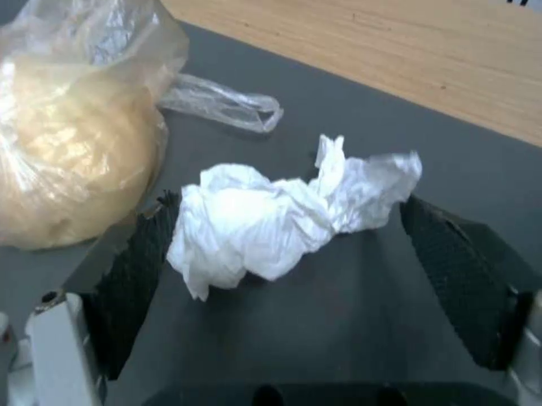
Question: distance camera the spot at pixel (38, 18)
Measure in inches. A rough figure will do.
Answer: The spot at pixel (38, 18) sits about 5 inches away.

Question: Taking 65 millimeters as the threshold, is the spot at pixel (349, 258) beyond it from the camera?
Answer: Yes

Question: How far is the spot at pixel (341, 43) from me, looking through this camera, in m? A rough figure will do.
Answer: Depth: 0.26 meters.

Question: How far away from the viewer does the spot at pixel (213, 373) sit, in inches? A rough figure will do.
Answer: It's roughly 4 inches from the lens.

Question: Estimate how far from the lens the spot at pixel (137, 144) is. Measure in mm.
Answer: 142 millimeters, roughly.

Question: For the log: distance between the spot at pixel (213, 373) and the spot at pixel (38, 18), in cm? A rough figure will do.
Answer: My estimate is 15 centimeters.

